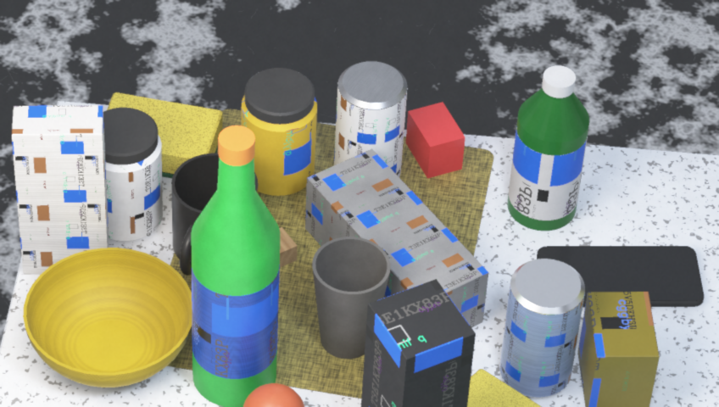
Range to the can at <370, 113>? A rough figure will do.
2.3 meters

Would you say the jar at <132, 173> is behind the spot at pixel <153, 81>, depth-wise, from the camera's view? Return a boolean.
False

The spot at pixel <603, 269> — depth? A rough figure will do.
2.3 meters

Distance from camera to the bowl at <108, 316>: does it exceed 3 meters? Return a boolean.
False

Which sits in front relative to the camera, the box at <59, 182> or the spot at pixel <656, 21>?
The box at <59, 182>

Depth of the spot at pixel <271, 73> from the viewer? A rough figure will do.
2.3 meters

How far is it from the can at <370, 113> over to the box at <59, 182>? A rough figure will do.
0.3 meters

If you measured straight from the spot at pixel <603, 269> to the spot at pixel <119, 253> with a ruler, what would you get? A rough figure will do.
0.5 meters

